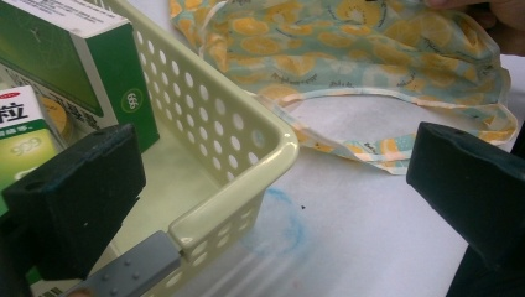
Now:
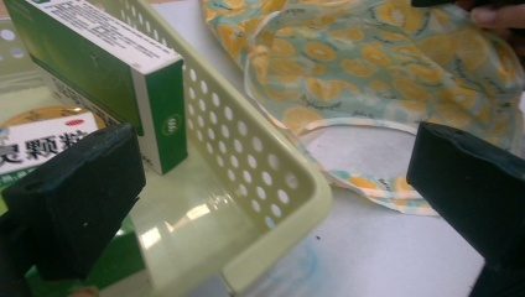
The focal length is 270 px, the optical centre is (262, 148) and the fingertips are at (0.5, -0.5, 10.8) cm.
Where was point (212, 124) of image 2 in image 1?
[177, 97]
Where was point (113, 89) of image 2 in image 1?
[61, 66]
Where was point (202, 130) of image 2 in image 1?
[170, 107]
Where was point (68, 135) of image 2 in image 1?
[0, 108]
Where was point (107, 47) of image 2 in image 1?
[44, 15]
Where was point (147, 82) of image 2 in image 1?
[91, 47]
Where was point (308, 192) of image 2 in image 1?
[273, 145]
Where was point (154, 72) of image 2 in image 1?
[97, 36]
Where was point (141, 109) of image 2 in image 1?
[93, 84]
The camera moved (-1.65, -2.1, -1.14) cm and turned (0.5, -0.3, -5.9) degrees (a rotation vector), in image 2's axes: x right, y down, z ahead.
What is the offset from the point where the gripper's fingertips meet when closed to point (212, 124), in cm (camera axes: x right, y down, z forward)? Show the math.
Same point in image 1: (177, 97)
Lens distortion: small
Corrected for the turn = (177, 97) rotated by (-0.5, 0.3, 5.9) degrees = (184, 91)
Shift in y = 91 - 124 = -33 px
Pixels from centre = 91 - 148 = -57 px
Depth = (focal length · move down - pixels from centre · move ahead) / shift = (270 · (-2.1) - (-57) · (-1.14)) / (-33) = (-567 - 64.98) / (-33) = -631.98 / (-33) = 19.2 cm
Right of the camera = (x - centre x) · depth / focal length = (212 - 262) · 19.2 / 270 = -3.6 cm
Down from the camera = (y - centre y) · depth / focal length = (124 - 148) · 19.2 / 270 = -1.7 cm
Offset = (right, down, depth) - fingertips = (-3.6, -1.7, 19.2) - (0.5, -0.5, 10.8) = (-4.1, -1.2, 8.4) cm
Would closing now pinch that exact spot? no
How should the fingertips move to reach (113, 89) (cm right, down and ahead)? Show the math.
Same point in image 1: (61, 66)
Lens distortion: small
Corrected for the turn = (61, 66) rotated by (-0.5, 0.3, 5.9) degrees = (73, 49)
Shift in x = 73 - 113 = -40 px
Pixels from centre = 73 - 262 = -189 px
Depth = (focal length · move right - pixels from centre · move ahead) / shift = (270 · (-1.65) - (-189) · (-1.14)) / (-40) = (-445.5 - 215.46) / (-40) = -660.96 / (-40) = 16.5 cm
Right of the camera = (x - centre x) · depth / focal length = (113 - 262) · 16.5 / 270 = -9.1 cm
Down from the camera = (y - centre y) · depth / focal length = (89 - 148) · 16.5 / 270 = -3.6 cm
Offset = (right, down, depth) - fingertips = (-9.1, -3.6, 16.5) - (0.5, -0.5, 10.8) = (-9.6, -3.1, 5.7) cm
Would closing now pinch that exact spot? no
